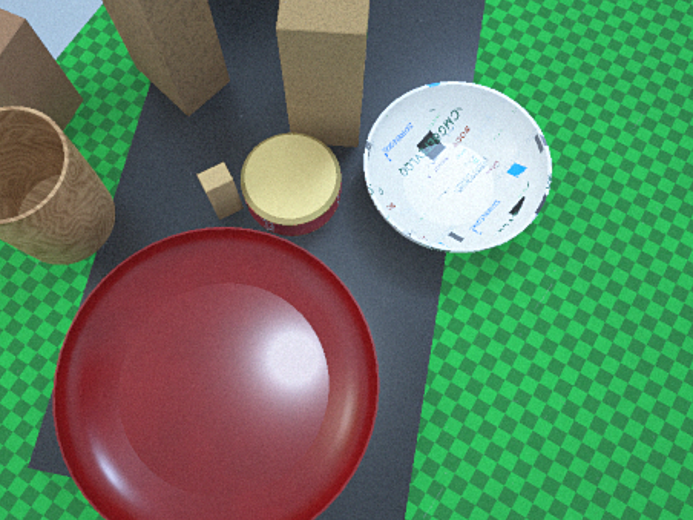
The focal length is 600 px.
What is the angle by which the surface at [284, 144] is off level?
1 deg
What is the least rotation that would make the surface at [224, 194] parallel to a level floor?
90 deg
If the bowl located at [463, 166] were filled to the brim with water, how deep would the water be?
3.9 centimeters
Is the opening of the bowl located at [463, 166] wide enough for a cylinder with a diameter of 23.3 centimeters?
no
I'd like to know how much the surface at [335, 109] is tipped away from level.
90 deg
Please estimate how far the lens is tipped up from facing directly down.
18 deg
